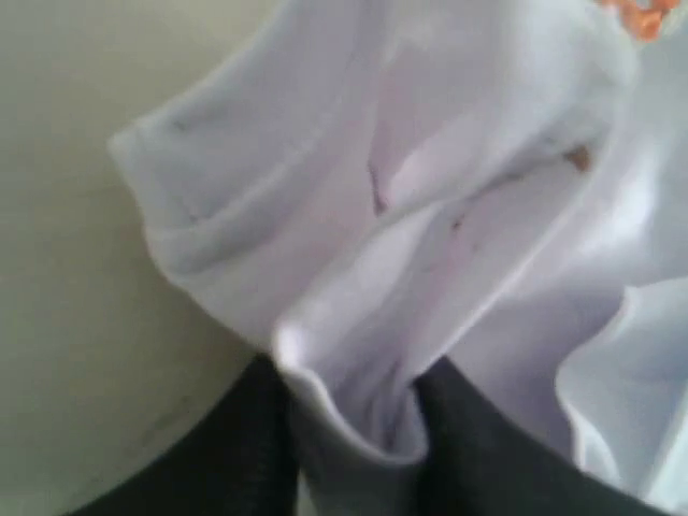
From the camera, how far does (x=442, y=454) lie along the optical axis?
0.076 m

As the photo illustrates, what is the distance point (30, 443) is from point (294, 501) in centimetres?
5.7

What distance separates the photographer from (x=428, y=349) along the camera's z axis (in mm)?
108

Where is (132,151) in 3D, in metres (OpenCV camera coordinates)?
(-0.046, -0.018, 0.117)

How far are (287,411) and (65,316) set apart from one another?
0.175ft

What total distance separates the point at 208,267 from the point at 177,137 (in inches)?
1.21

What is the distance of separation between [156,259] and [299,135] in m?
0.045

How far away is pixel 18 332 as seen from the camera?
0.110 metres

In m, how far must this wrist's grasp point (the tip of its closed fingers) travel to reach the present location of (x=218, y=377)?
0.033

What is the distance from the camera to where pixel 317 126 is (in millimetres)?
133

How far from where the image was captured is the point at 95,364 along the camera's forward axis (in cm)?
11.6

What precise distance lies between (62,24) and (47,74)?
0.036 feet

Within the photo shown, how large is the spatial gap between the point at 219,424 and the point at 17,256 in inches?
2.37

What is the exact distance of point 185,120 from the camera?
0.397 ft

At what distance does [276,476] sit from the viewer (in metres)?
0.087

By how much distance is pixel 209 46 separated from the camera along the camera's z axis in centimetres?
12.3

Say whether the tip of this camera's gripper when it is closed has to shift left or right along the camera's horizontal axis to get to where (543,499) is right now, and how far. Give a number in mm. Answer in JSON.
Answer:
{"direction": "right", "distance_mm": 21}

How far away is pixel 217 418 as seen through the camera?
0.083 meters

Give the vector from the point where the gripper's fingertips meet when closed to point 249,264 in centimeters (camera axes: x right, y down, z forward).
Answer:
(-2.4, -2.5, 0.7)

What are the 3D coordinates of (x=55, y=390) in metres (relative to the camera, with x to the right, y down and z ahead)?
(-0.061, 0.033, 0.113)

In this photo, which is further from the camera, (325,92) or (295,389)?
(325,92)

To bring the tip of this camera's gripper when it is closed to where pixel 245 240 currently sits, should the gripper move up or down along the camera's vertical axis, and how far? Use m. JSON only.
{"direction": "up", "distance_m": 0.030}

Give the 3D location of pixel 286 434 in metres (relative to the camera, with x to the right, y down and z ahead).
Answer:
(-0.010, 0.036, 0.096)
